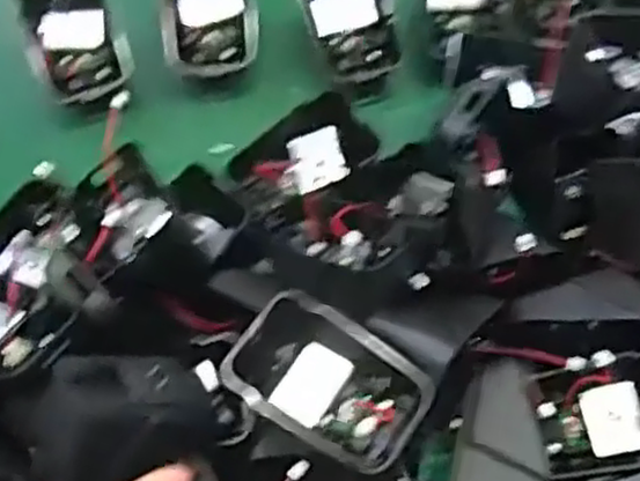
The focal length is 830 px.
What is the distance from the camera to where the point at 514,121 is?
1.229ft

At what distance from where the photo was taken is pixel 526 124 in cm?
37.4

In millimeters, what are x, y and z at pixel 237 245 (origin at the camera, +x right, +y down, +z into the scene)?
(-36, 3, 354)

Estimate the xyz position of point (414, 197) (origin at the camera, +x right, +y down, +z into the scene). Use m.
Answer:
(0.039, -0.018, 0.351)

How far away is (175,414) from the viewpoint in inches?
12.35

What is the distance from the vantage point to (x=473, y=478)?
1.037 feet

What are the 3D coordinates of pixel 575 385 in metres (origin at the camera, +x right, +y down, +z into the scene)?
(0.107, 0.061, 0.350)

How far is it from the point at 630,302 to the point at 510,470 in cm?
8.9

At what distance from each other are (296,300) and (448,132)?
101mm

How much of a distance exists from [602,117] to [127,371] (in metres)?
0.242

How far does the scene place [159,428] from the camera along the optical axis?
1.007ft

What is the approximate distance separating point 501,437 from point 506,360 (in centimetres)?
3.3

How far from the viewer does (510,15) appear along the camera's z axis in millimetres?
444

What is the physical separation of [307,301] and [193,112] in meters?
0.179

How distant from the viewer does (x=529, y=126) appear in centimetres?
37.4

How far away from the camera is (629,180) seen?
36.0cm

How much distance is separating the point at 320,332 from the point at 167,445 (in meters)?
0.072

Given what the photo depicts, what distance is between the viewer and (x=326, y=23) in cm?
44.6
